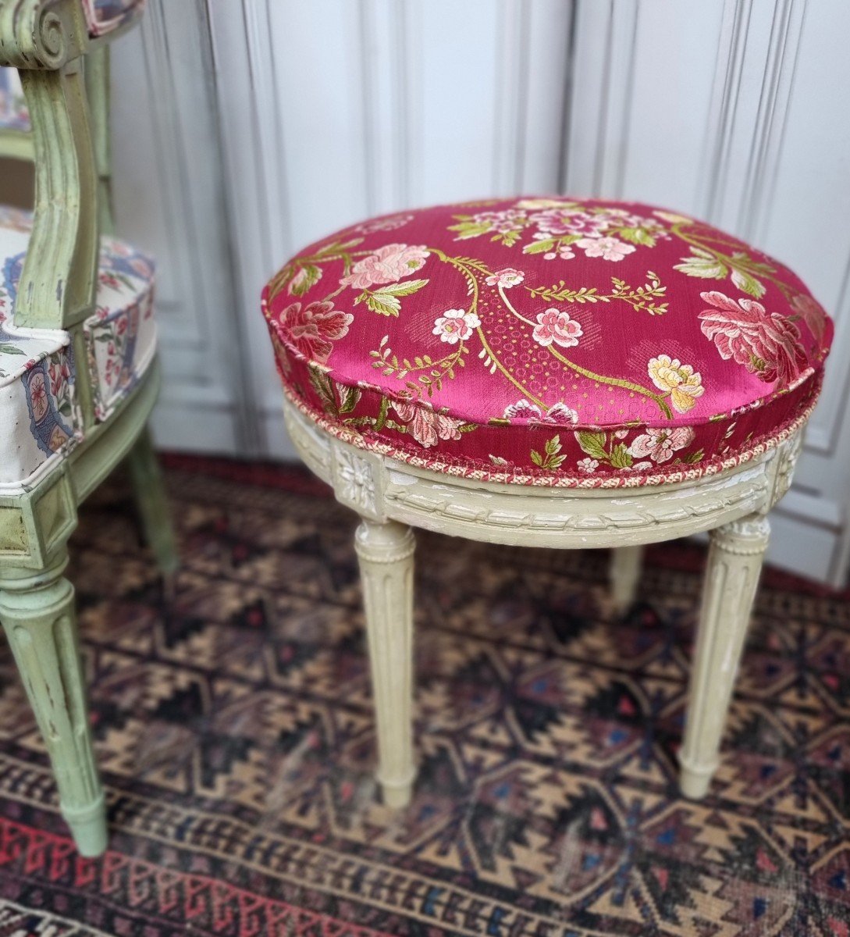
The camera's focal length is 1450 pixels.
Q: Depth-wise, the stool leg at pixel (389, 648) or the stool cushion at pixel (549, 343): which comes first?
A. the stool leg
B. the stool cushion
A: B
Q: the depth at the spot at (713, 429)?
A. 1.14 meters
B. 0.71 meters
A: A
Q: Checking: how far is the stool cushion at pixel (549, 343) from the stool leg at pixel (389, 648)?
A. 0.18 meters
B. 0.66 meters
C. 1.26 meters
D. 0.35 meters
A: D
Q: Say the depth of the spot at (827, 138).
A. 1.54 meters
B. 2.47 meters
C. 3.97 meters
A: A
